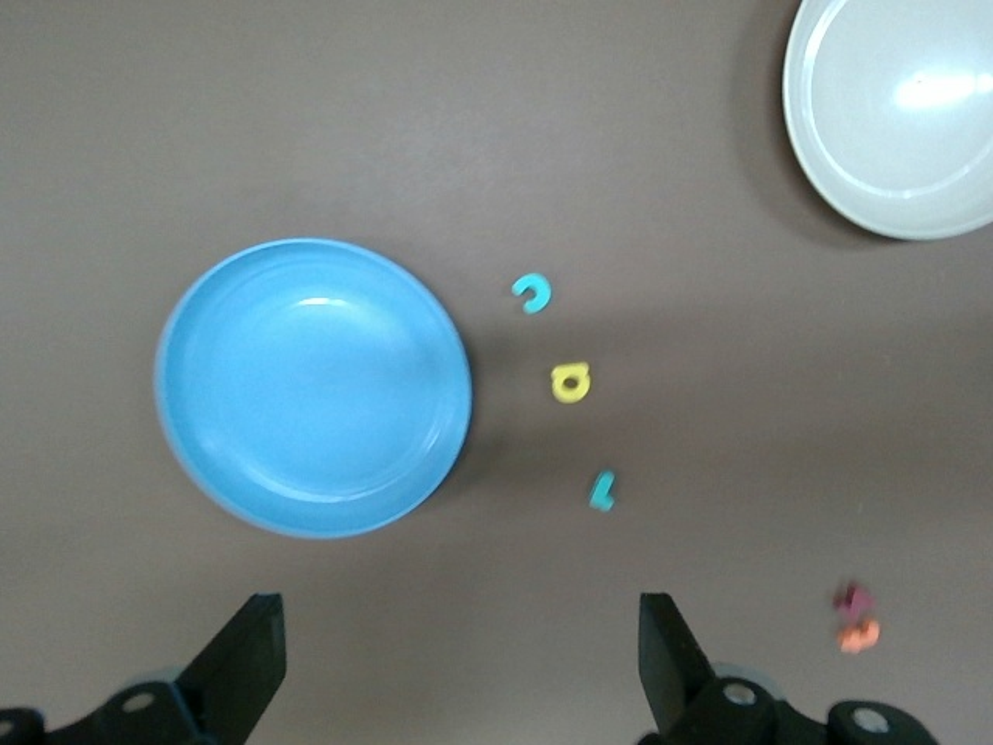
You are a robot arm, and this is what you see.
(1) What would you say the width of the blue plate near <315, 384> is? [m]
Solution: 0.198
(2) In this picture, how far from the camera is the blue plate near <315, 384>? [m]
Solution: 0.400
